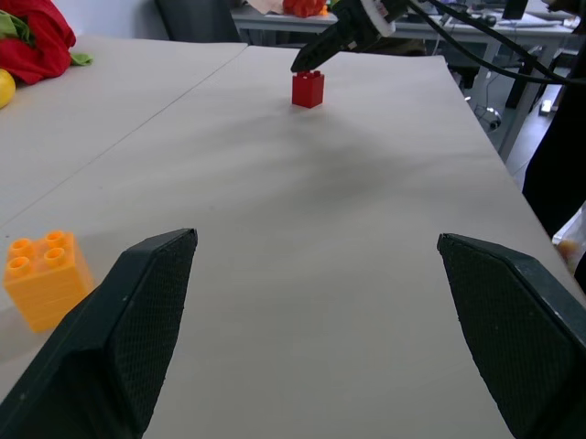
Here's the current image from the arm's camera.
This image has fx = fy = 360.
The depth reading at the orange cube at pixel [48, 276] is 18.0cm.
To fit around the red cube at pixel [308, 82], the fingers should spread 4.1cm.
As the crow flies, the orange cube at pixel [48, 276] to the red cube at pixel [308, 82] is 36.9cm.
